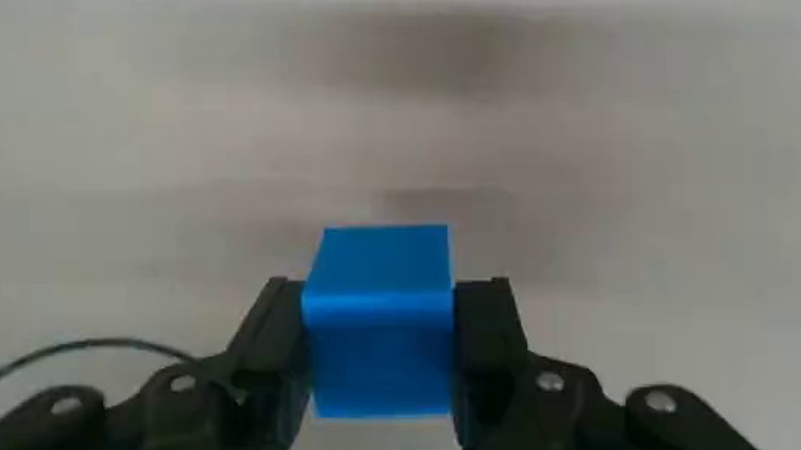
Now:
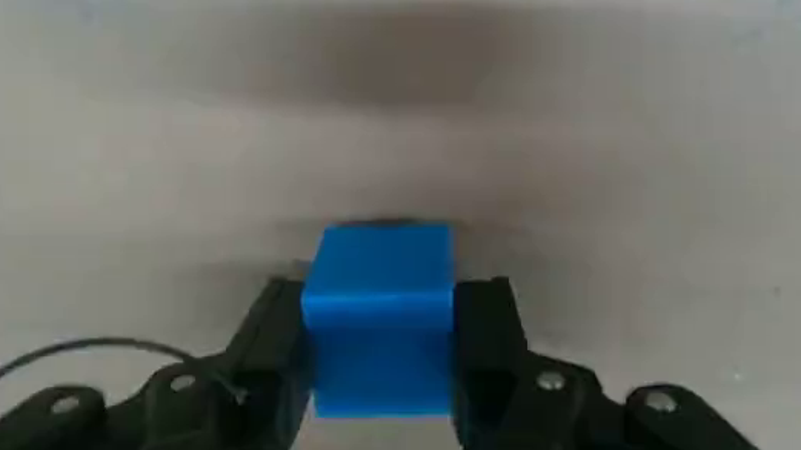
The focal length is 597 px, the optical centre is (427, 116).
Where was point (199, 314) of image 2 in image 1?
[25, 153]
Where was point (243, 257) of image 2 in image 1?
[55, 101]
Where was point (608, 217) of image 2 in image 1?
[351, 60]
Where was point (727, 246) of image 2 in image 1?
[457, 85]
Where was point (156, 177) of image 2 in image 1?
out of view
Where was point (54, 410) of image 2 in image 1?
on the gripper
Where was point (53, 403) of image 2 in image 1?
on the gripper
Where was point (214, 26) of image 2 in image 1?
out of view
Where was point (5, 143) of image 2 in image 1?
out of view
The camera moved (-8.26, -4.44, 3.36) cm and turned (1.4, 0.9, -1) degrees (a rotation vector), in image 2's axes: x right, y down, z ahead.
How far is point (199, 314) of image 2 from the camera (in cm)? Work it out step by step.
Same point in image 1: (25, 153)
Lens distortion: small
Corrected for the turn = (25, 153) rotated by (-1.4, -0.9, 1) degrees = (10, 161)
Disparity in x = 10 - 199 = -189 px
Pixels from centre = 10 - 427 = -417 px
Depth = (focal length * move right - pixels from centre * move ahead) / disparity = (597 * (-8.26) - (-417) * 3.36) / (-189) = (-4931.22 - (-1401.12)) / (-189) = -3530.1 / (-189) = 18.7 cm
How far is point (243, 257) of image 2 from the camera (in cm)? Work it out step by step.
Same point in image 1: (55, 101)
Lens distortion: small
Corrected for the turn = (55, 101) rotated by (-1.4, -0.9, 1) degrees = (42, 109)
Disparity in x = 42 - 243 = -201 px
Pixels from centre = 42 - 427 = -385 px
Depth = (focal length * move right - pixels from centre * move ahead) / disparity = (597 * (-8.26) - (-385) * 3.36) / (-201) = (-4931.22 - (-1293.6)) / (-201) = -3637.62 / (-201) = 18.1 cm
